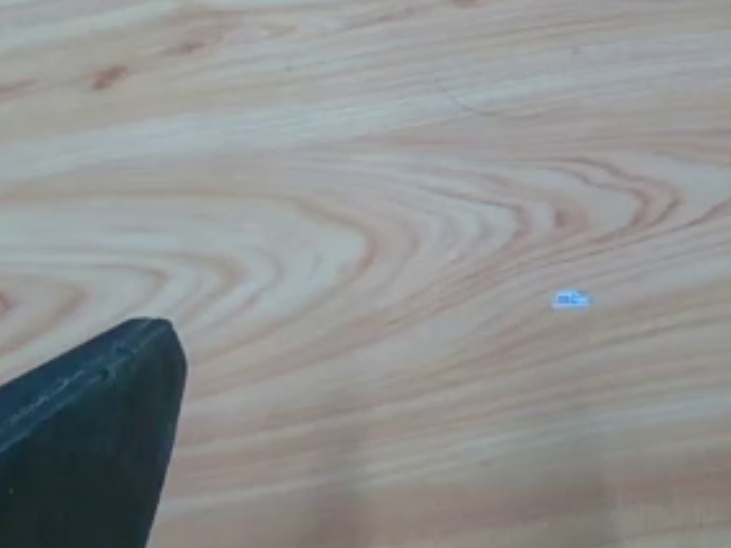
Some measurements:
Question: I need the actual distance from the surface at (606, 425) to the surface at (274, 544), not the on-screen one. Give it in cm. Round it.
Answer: approximately 7 centimeters

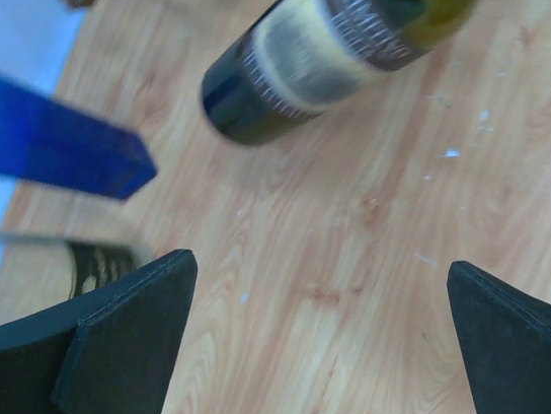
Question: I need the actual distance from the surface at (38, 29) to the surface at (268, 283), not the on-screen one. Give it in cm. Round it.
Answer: approximately 42 centimeters

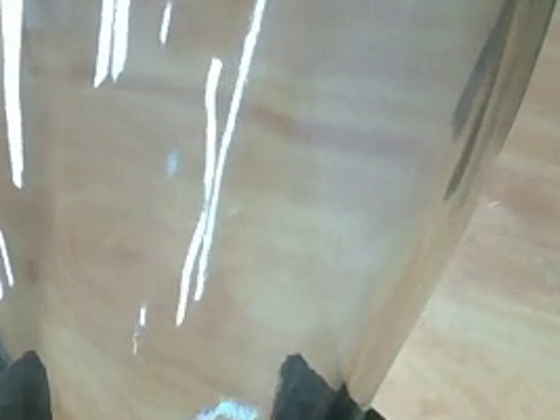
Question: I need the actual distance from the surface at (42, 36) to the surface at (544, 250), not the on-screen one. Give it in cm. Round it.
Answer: approximately 26 centimeters

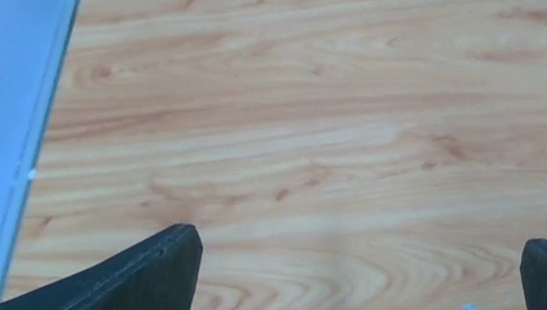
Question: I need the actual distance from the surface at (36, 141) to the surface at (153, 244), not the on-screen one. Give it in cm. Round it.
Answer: approximately 34 centimeters

